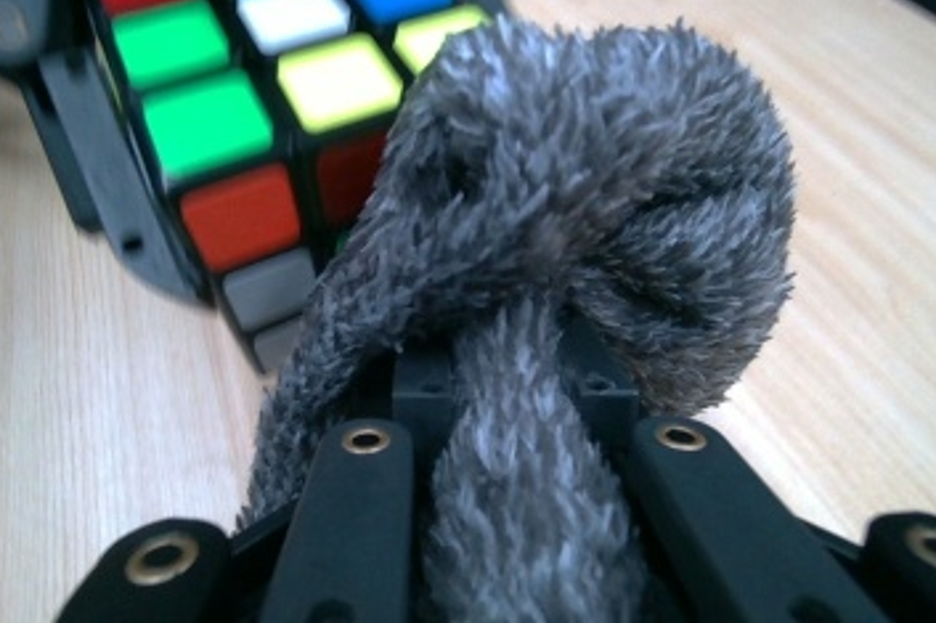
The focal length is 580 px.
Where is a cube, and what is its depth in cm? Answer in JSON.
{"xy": [237, 133], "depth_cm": 7.7}
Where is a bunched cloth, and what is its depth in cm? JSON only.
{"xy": [582, 226], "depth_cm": 7.2}
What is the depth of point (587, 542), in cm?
6.0
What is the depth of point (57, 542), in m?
0.160
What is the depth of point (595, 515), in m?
0.062
